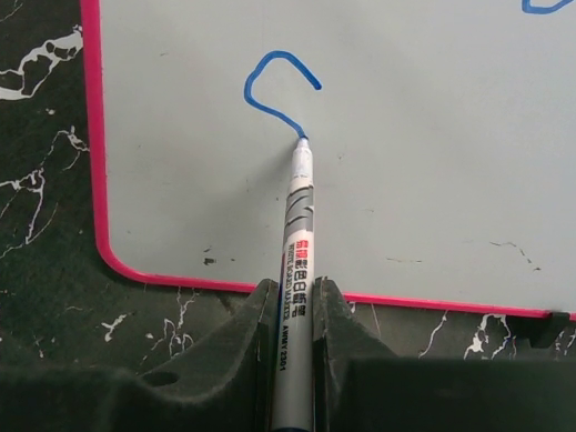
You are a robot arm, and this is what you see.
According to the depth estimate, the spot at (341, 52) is 18.0 cm from the camera.
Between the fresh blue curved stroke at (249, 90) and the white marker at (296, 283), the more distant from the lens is the fresh blue curved stroke.
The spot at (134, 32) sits 17.3 cm from the camera.
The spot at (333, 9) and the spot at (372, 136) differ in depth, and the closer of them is the spot at (333, 9).
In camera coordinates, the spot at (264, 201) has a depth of 22.3 cm.
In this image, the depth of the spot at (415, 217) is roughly 23.4 cm.
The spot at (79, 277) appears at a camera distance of 26.3 cm.
